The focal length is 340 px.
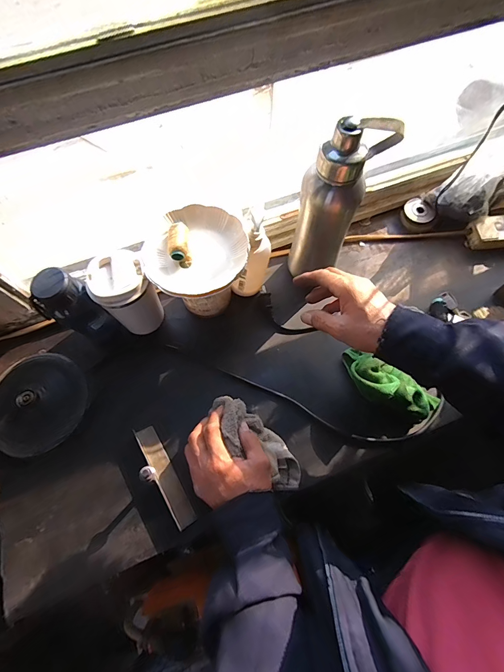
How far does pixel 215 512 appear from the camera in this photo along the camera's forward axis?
0.432m

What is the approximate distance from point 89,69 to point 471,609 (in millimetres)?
506

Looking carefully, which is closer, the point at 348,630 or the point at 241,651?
the point at 348,630

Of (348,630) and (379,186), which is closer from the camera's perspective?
(348,630)

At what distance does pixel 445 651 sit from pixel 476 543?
86 mm

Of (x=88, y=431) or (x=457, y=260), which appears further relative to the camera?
(x=457, y=260)

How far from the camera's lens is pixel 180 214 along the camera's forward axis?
0.479 m

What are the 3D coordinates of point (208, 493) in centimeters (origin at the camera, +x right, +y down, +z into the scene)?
(-5.4, 19.7, 42.0)

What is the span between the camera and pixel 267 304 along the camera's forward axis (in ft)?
1.836

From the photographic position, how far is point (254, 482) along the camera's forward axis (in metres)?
0.409

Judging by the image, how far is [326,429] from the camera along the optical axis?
491 millimetres

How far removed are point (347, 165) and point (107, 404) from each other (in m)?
0.450

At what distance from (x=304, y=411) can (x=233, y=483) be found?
0.153 metres

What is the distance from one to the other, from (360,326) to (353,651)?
27.0 cm

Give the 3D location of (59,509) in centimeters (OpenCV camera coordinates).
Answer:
(-25.9, 23.3, 45.3)

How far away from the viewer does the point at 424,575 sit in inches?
12.29

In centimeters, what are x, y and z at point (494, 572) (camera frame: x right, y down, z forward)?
(17.6, 17.2, 24.4)

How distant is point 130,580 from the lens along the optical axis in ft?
2.609

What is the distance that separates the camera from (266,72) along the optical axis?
33.7 cm

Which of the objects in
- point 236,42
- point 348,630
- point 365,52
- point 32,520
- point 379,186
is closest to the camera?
point 348,630

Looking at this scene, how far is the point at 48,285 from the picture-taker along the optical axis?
0.408 metres

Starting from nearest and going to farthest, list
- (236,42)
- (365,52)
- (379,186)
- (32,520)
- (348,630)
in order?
1. (348,630)
2. (236,42)
3. (365,52)
4. (32,520)
5. (379,186)

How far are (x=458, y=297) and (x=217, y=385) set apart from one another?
0.446 meters
